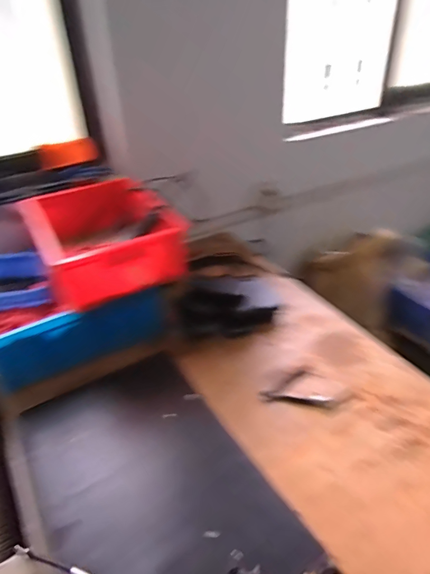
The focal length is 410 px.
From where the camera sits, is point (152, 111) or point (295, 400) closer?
point (295, 400)

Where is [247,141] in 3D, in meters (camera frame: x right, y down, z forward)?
(0.123, -0.547, 1.537)

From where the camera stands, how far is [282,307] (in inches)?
42.45

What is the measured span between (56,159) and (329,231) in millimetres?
1505

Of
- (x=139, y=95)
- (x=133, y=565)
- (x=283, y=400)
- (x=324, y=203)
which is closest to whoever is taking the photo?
(x=133, y=565)

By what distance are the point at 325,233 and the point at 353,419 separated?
1499mm

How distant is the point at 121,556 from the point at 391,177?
1964mm

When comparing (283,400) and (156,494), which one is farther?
(283,400)

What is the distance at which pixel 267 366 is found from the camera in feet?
3.092

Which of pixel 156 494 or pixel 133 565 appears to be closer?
pixel 133 565

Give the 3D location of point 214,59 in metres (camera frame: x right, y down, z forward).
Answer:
(-0.002, -0.653, 1.173)

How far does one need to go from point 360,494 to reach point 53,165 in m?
1.065

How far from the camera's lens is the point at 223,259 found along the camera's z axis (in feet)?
4.342

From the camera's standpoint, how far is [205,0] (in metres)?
1.031

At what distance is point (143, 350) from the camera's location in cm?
99.5

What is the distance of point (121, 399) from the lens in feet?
2.964

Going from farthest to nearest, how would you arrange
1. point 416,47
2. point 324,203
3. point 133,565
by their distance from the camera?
point 324,203
point 416,47
point 133,565

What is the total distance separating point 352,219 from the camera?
2.155 m

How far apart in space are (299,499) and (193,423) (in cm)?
24.0

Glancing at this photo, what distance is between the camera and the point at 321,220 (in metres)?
2.116

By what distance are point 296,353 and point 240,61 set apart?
91.9cm

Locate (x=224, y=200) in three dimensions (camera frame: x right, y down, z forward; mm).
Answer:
(40, -355, 1674)

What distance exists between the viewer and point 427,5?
154.7 cm
